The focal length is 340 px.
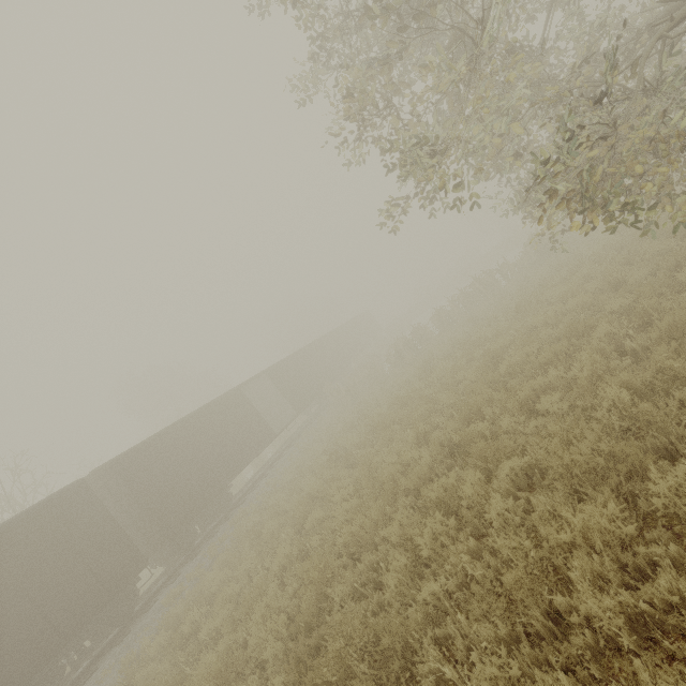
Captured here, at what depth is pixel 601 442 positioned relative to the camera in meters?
4.18

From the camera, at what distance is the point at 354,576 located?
5.62m

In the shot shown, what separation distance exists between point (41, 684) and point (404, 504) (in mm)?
10892

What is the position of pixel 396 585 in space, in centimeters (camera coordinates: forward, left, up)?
(511, -79, -361)

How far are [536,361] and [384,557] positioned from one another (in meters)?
5.24

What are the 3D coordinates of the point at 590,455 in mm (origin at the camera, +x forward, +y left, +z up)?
(4285, -3087, -1399)

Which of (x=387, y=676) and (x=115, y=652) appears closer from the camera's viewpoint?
(x=387, y=676)

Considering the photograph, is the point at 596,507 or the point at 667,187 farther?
the point at 667,187

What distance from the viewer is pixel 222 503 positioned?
15.4 meters

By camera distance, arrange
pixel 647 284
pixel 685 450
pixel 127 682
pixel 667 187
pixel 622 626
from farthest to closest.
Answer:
1. pixel 127 682
2. pixel 647 284
3. pixel 667 187
4. pixel 685 450
5. pixel 622 626

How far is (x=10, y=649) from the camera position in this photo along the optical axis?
27.7ft

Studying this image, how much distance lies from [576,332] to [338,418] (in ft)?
40.3

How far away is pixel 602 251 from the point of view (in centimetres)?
1166

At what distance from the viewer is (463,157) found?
675 centimetres

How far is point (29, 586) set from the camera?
30.4 ft

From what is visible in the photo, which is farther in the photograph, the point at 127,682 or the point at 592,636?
the point at 127,682

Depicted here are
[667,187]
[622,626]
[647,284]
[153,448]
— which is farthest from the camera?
[153,448]

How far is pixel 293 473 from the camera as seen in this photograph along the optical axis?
15031 millimetres

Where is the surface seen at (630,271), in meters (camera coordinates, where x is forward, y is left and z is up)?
(8.66, -7.27, 1.80)

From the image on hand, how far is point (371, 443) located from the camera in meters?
12.0

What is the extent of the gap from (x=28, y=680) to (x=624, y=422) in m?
13.9
